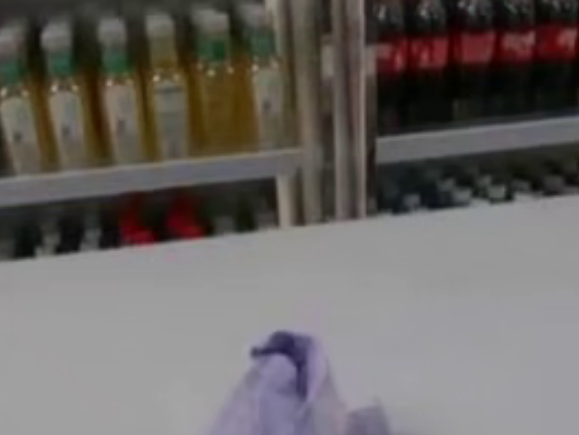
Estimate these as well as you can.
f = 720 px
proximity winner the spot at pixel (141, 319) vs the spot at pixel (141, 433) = The spot at pixel (141, 433).
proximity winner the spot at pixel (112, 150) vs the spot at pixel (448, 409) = The spot at pixel (448, 409).
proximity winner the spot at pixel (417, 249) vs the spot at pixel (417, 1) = The spot at pixel (417, 249).
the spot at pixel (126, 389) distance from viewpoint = 380 millimetres.
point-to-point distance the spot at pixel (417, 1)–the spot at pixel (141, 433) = 938 millimetres.
